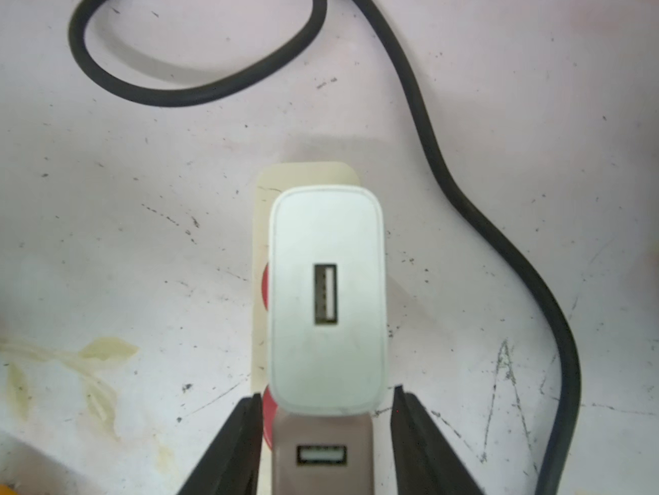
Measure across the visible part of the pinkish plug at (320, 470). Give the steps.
True span ≈ 2.4 cm
Opposite edges: (272, 470), (373, 470)
Span in pixels = 373 - 272 = 101 px
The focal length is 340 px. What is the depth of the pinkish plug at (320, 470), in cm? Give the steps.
Distance = focal length × true span / span in pixels = 340 × 2.4 / 101 = 8.1 cm
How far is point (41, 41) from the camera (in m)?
0.188
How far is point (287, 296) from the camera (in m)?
0.074
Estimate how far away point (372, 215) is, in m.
0.076
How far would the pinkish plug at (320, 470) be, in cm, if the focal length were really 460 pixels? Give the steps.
Distance = focal length × true span / span in pixels = 460 × 2.4 / 101 = 10.9 cm
